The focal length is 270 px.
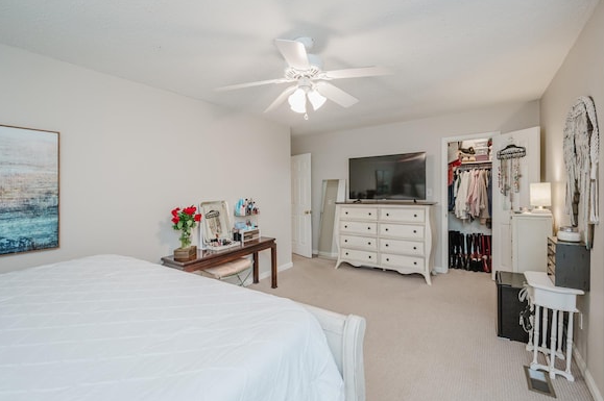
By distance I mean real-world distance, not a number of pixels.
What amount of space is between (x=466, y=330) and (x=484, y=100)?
8.97 feet

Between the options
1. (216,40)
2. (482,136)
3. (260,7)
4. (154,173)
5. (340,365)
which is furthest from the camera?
(482,136)

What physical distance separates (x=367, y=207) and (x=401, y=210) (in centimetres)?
51

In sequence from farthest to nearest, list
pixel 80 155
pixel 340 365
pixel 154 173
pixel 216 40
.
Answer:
pixel 154 173 → pixel 80 155 → pixel 216 40 → pixel 340 365

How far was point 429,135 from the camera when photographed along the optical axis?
166 inches

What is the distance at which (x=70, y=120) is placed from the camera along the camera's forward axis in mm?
2382

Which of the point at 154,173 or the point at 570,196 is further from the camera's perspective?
the point at 154,173

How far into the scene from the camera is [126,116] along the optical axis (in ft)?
8.92

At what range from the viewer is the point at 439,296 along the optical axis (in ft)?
10.8

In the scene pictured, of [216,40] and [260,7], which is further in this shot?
[216,40]

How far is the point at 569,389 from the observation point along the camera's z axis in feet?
5.66

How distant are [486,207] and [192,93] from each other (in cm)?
453

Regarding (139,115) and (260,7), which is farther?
(139,115)

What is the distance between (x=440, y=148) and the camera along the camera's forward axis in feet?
13.5

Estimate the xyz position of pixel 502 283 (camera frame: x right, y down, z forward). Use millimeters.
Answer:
(1741, 725, 2325)

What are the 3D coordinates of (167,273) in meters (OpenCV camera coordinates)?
(-0.89, 0.49, 1.86)

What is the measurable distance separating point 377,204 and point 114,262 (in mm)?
3312

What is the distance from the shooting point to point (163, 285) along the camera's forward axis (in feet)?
5.37

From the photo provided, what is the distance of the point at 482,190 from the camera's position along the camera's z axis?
4311 millimetres

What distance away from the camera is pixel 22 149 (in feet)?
7.04

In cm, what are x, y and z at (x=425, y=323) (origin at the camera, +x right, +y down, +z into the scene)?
(121, 121, 265)

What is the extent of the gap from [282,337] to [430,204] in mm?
3371

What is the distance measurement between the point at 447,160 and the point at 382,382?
3.36 meters
